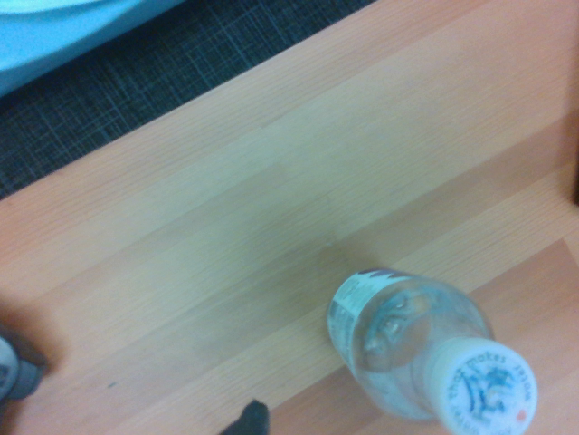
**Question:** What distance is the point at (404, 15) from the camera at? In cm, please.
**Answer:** 39.6 cm

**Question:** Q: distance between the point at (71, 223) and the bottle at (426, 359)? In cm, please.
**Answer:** 25.8 cm

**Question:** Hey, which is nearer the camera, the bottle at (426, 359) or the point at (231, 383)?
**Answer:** the bottle at (426, 359)

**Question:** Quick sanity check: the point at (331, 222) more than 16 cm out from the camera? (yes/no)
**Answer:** yes

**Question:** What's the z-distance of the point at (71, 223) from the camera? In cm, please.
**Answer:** 36.6 cm

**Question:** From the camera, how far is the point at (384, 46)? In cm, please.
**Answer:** 39.3 cm

